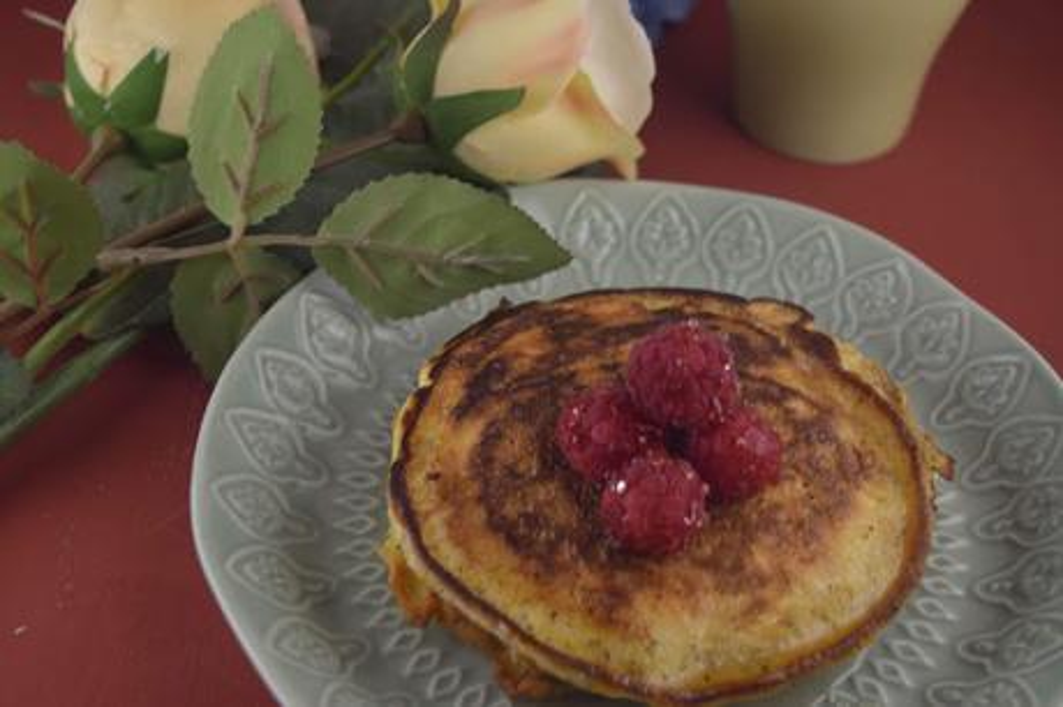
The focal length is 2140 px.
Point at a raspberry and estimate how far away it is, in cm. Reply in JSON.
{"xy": [682, 377], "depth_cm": 37.4}
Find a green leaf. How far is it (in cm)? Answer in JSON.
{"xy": [430, 243], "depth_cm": 43.2}
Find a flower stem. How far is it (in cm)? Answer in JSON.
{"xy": [202, 211], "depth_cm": 45.3}
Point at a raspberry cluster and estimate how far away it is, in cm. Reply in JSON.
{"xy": [650, 433], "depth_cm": 37.9}
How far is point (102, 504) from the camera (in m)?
0.43
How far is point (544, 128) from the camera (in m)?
0.45
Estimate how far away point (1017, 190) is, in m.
0.53
